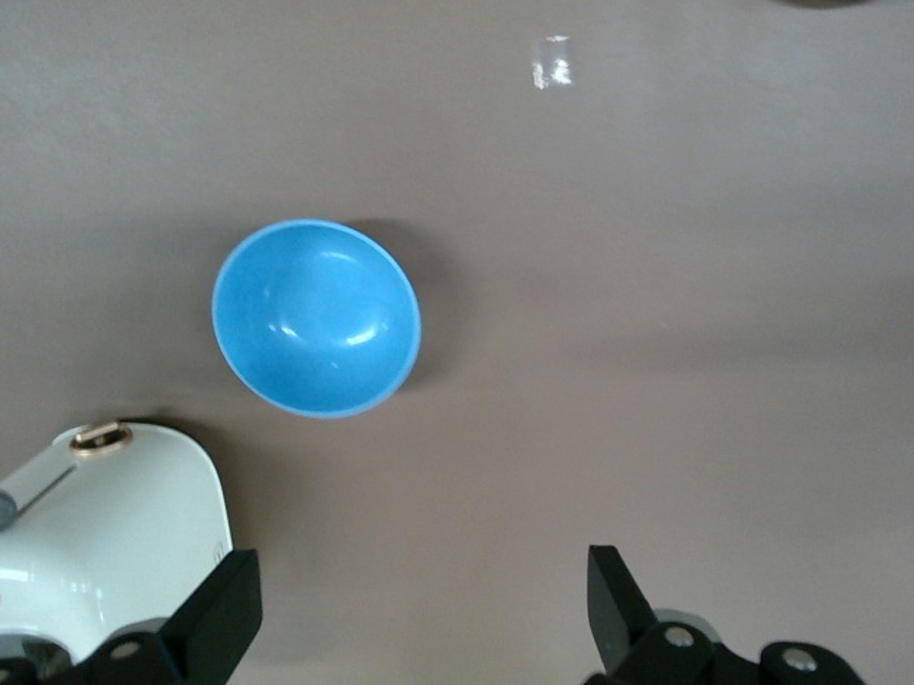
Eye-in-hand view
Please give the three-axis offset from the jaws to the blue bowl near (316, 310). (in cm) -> left by 9.6, then up by 6.9, then forward by 24.5
